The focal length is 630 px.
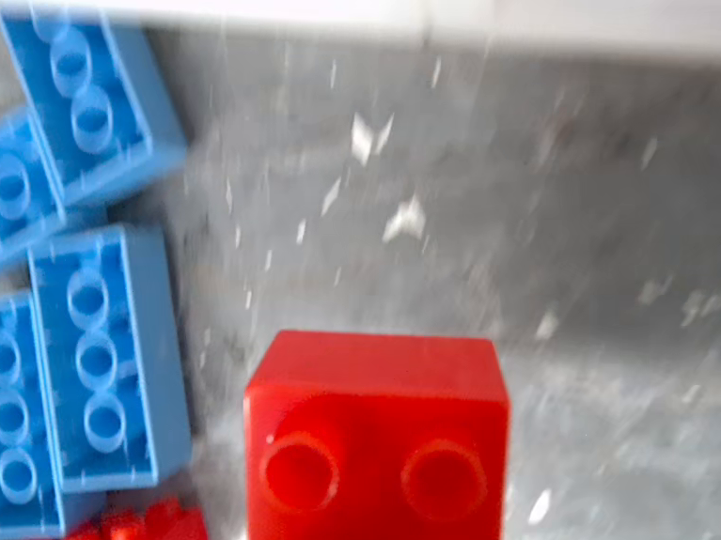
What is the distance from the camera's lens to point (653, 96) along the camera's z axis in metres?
0.157

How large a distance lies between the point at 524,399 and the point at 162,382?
9.9 cm

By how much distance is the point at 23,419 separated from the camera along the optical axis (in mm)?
192

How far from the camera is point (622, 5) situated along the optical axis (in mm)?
124

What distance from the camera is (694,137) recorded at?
0.510 ft

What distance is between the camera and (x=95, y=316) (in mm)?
180

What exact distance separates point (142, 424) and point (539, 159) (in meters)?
0.129

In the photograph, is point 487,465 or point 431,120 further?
point 431,120

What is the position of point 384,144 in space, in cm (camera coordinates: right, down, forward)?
(0.6, -3.3, 17.5)

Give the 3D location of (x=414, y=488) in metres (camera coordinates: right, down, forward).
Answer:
(0.006, 0.024, 0.073)

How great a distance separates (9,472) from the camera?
0.616 feet

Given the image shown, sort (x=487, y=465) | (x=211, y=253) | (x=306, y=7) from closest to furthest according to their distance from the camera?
(x=487, y=465) → (x=306, y=7) → (x=211, y=253)

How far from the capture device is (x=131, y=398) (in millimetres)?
179

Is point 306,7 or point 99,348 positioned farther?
point 99,348

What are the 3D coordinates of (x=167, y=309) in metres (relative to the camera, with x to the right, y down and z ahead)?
(-0.056, 0.011, 0.185)

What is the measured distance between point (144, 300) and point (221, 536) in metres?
0.072

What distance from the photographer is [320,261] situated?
181mm

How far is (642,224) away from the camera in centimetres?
15.9

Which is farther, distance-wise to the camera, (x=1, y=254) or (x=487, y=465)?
(x=1, y=254)

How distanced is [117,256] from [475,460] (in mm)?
137

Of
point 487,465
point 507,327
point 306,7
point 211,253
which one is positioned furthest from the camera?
point 211,253

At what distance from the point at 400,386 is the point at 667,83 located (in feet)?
0.402

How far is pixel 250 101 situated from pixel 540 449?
12.2 centimetres
